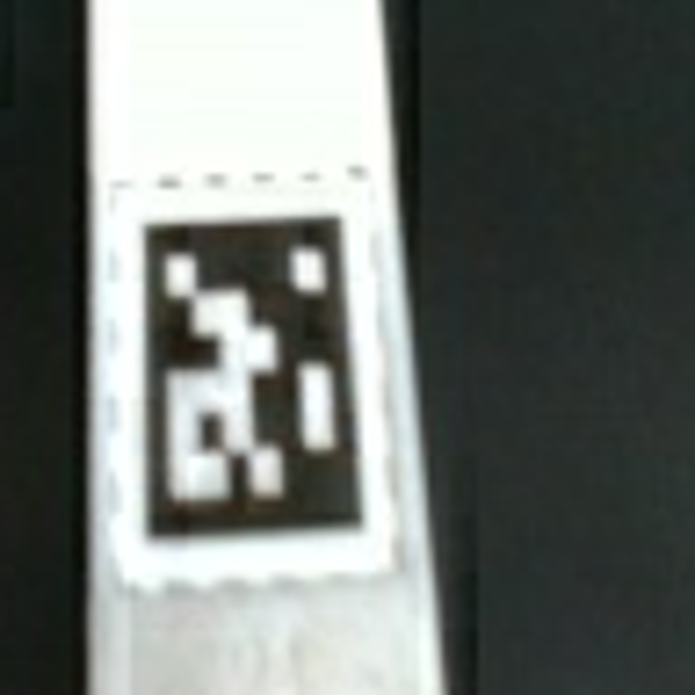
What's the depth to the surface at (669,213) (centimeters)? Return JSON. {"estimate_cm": 15.6}
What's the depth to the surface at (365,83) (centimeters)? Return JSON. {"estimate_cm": 11.8}
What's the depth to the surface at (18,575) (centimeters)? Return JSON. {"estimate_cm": 13.0}
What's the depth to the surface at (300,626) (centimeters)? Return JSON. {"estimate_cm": 9.8}
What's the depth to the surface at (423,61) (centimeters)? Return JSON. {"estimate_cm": 16.0}
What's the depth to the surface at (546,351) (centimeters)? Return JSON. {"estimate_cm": 14.7}
